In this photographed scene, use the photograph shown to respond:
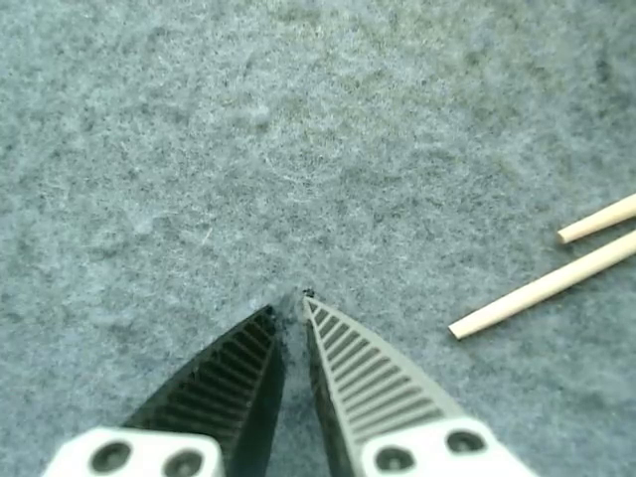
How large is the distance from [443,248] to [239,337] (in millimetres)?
64

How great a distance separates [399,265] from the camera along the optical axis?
132 millimetres

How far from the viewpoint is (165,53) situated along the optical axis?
0.14 meters

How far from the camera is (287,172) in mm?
137

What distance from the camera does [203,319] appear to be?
136mm

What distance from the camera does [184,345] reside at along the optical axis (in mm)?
135

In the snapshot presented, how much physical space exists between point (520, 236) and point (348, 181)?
5.2 cm

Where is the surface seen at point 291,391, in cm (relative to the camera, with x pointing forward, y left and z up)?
(13.2, 0.7, -4.5)

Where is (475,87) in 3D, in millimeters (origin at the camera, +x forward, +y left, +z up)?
(134, -47, 45)

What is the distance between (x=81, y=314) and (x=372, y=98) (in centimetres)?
11.0

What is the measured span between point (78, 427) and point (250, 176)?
92mm

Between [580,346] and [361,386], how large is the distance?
2.95 inches

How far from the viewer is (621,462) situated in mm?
123

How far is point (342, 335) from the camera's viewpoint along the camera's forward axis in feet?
0.35

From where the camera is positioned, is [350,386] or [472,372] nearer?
[350,386]

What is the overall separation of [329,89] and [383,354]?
0.08 m

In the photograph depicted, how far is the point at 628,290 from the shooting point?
0.13 meters

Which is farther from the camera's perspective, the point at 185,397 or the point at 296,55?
the point at 296,55

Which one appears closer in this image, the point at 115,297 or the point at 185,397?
the point at 185,397

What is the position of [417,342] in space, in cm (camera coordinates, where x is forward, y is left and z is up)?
(13.0, -2.9, -3.0)

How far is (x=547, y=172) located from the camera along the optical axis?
0.430 ft
